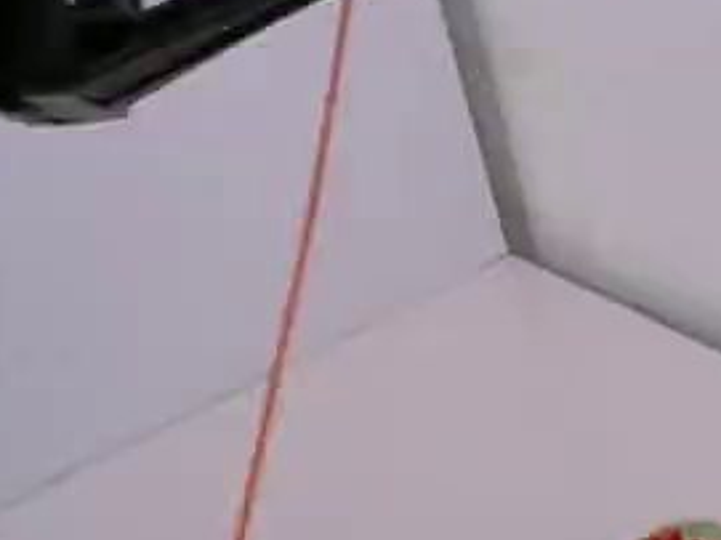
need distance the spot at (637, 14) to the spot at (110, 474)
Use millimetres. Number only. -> 519
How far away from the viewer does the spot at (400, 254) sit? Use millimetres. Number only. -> 921
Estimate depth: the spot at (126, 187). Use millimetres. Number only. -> 815
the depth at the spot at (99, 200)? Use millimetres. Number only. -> 809
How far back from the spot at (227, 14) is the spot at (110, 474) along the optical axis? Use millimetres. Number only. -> 584
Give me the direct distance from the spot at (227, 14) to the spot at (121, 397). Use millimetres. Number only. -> 649
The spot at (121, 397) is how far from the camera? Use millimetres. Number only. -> 850
